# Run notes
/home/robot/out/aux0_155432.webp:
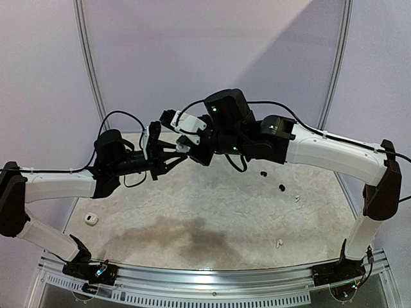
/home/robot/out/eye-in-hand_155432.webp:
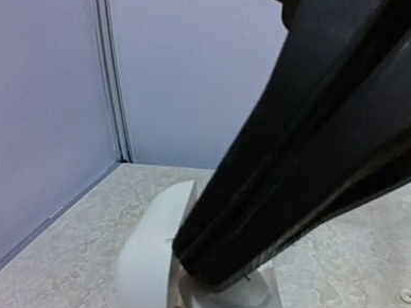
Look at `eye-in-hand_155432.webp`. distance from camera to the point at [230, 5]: 28.3 inches
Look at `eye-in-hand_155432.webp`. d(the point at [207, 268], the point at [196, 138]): 32.0 inches
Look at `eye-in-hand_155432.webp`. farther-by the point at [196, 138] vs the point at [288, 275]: 15.7 inches
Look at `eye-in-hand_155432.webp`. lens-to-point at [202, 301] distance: 2.7 inches
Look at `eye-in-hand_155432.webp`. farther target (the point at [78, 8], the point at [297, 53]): the point at [78, 8]
